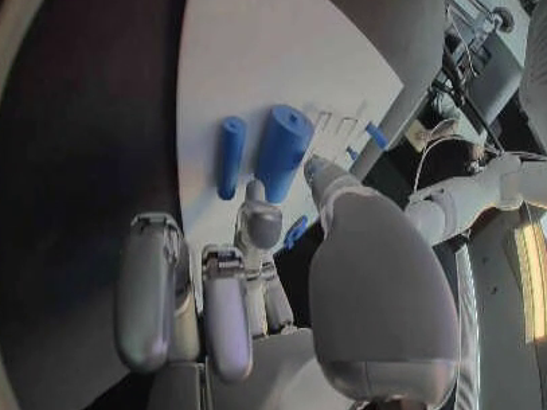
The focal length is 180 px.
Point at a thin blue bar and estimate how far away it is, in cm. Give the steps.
Position in the image: (233, 155)
Opposite edges: (224, 199), (235, 117)
Size in pixels = √((235 − 224)² + (199 − 117)²) = 83 px
True size ≈ 4.8 cm
Depth = focal length × true size / size in pixels = 180 × 4.8 / 83 = 10.4 cm
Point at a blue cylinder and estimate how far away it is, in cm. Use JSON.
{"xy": [281, 149], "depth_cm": 11.7}
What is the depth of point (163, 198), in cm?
10.2
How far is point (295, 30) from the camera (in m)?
0.08
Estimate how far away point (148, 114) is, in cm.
6.4
